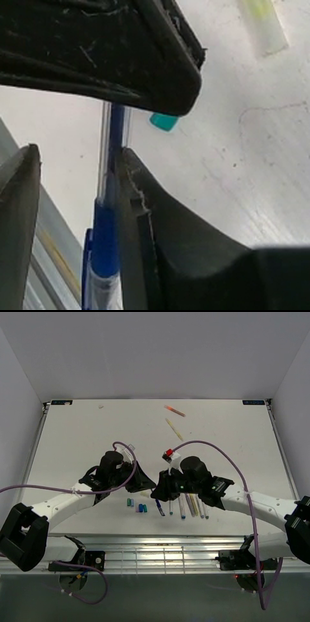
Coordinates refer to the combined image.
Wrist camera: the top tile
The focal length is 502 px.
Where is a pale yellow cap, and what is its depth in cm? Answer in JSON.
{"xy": [262, 12], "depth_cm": 24.3}
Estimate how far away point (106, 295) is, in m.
0.16
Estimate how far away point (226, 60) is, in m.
0.25
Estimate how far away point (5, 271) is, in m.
0.10
